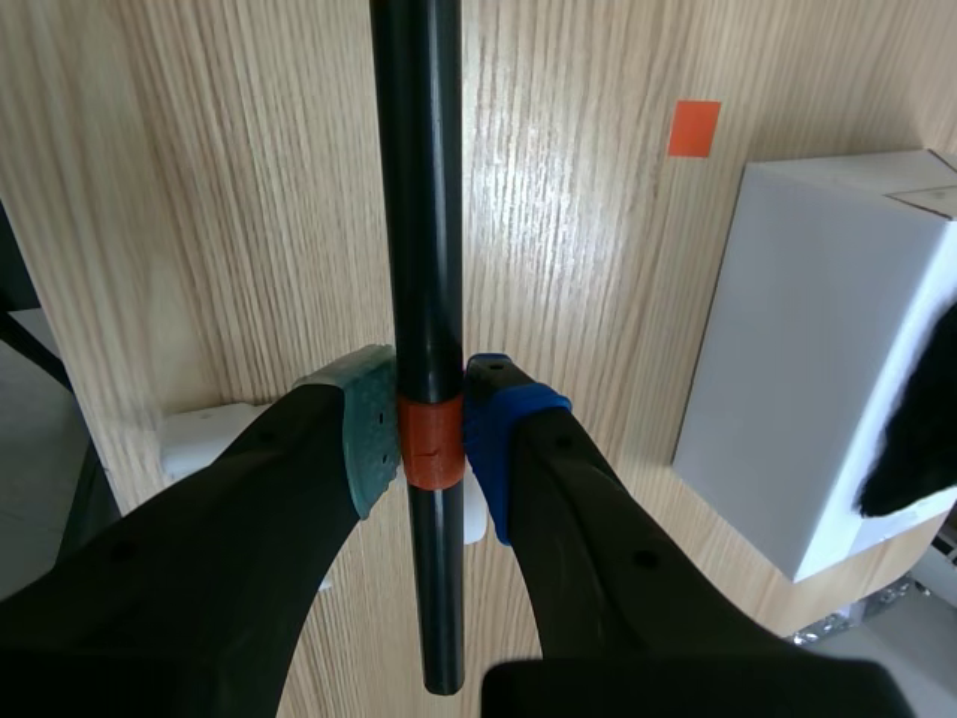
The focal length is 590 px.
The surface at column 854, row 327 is 0.06 m above the table.
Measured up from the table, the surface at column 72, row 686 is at 0.14 m.
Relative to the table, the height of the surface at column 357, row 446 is 0.09 m.
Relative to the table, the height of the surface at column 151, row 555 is 0.12 m.
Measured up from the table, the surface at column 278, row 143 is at 0.00 m.
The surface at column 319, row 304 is 0.00 m above the table.
